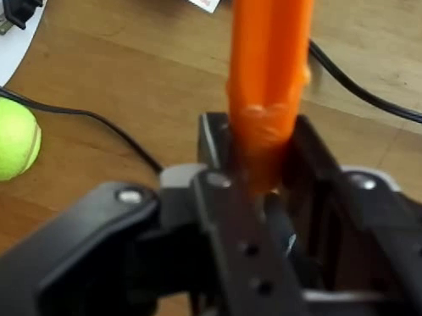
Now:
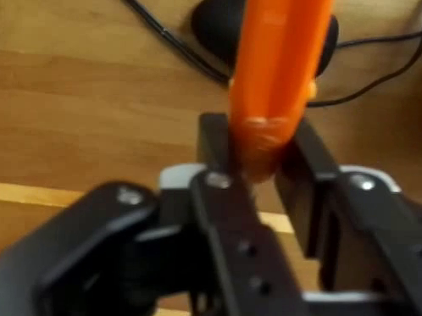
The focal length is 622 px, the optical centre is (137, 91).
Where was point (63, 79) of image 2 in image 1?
hidden
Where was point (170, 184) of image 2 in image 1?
on the gripper
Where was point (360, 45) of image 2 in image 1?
hidden
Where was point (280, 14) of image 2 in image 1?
moved
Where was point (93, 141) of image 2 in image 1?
hidden
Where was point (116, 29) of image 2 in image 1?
hidden
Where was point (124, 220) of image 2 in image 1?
on the gripper
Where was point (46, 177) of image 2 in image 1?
out of view
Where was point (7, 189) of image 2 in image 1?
out of view
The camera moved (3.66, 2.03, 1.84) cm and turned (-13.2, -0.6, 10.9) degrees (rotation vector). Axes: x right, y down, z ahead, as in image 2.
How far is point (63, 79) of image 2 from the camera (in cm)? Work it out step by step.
In image 1: hidden, so can't triangulate
Depth by eye ≈ 50.3 cm
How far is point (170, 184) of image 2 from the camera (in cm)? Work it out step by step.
In image 1: it moves with the camera, so can't triangulate
Depth by eye ≈ 13.7 cm
